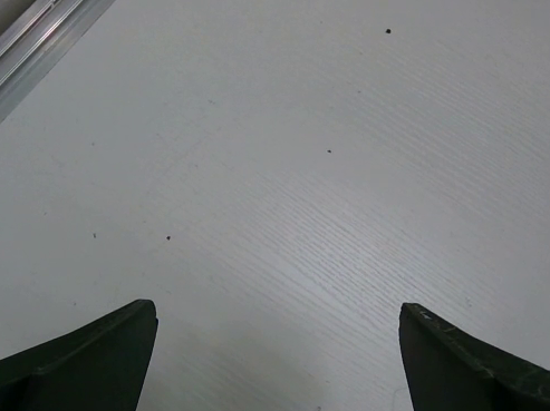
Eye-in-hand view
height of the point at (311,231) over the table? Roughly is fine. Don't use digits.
zero inches
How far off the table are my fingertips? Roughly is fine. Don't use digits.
four inches
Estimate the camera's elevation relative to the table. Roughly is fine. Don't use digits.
ten inches
